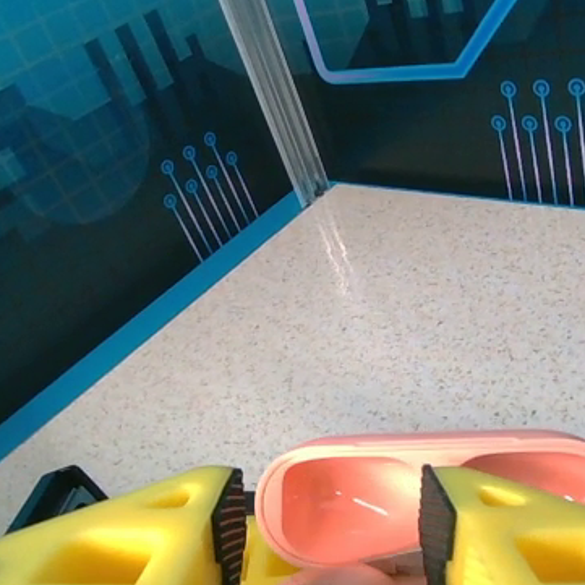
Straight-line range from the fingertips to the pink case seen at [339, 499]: 2 cm.
